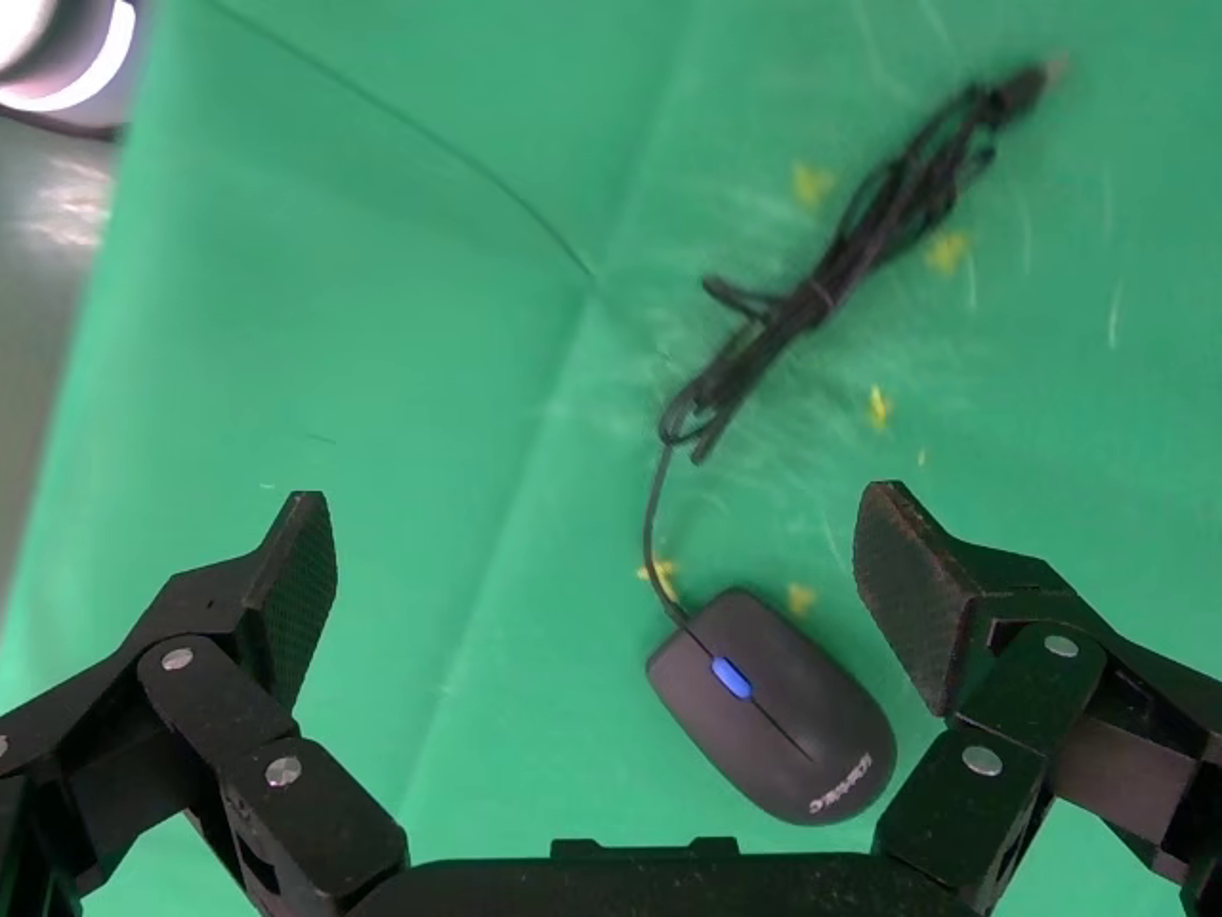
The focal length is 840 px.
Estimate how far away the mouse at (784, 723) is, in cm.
31.2
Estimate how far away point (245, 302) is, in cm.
27.8
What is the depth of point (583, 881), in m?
0.067
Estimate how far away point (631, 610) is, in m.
0.318
